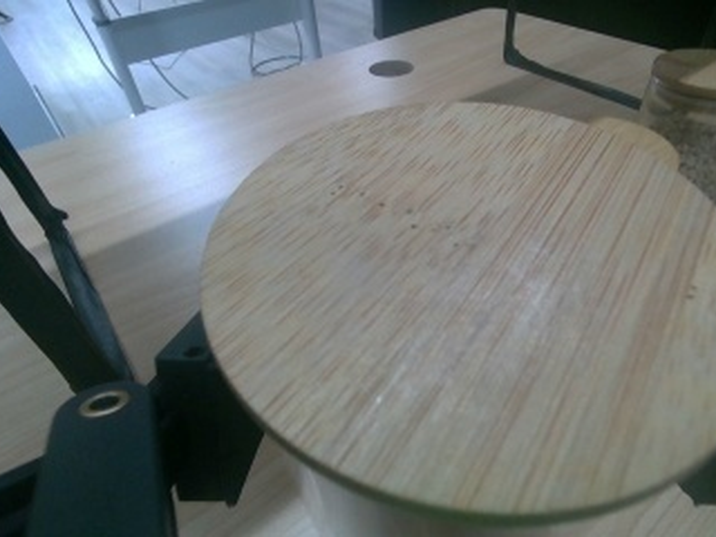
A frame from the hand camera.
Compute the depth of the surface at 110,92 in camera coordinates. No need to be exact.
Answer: 223 cm.
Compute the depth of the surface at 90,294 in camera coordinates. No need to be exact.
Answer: 29 cm.
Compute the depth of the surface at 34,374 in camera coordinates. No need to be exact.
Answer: 26 cm.
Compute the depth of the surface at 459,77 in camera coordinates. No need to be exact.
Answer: 49 cm.
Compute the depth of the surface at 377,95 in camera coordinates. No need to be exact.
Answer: 48 cm.
